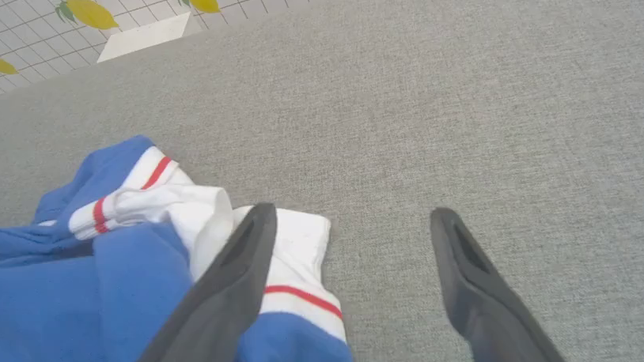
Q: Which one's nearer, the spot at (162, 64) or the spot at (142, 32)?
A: Should be the spot at (162, 64).
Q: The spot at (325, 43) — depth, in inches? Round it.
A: 12 inches or so.
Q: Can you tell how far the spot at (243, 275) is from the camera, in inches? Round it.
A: Depth: 3 inches.
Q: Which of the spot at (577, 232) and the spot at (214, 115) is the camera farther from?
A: The farther one is the spot at (214, 115).
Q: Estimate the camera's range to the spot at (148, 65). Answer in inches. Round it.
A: The spot at (148, 65) sits about 14 inches away.
